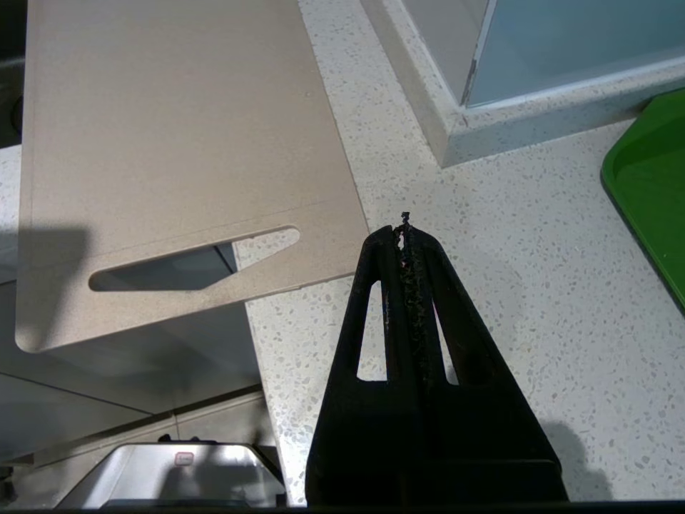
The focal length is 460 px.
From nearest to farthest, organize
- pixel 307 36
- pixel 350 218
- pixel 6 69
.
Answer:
pixel 350 218 → pixel 307 36 → pixel 6 69

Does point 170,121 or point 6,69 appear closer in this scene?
point 170,121

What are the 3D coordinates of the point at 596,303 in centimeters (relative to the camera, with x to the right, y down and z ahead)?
(17.1, 3.2, 30.5)

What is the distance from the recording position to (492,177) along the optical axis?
1.141 feet

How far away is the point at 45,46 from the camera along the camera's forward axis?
1.347ft

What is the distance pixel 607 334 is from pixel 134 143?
0.371 m

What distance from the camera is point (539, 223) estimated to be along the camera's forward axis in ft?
1.084

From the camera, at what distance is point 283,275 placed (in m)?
0.313

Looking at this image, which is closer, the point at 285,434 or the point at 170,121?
the point at 285,434

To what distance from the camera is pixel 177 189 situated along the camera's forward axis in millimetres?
344

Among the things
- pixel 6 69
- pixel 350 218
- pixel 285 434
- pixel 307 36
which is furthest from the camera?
pixel 6 69

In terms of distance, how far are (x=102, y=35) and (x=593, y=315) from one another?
46.5 cm

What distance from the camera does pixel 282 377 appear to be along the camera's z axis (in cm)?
28.6

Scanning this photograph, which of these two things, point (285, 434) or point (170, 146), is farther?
point (170, 146)

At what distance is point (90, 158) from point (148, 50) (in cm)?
11.8

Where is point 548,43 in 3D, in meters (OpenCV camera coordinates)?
(0.133, -0.139, 0.295)

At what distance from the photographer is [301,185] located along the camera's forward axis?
0.344 meters

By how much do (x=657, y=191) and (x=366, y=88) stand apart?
24.3 cm

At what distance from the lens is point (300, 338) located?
297 millimetres

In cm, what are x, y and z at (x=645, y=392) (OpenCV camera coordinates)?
(18.8, 8.4, 28.0)

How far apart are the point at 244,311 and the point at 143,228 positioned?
93mm

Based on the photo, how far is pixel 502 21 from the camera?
269 millimetres

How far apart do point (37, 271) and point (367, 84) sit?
28.6 cm
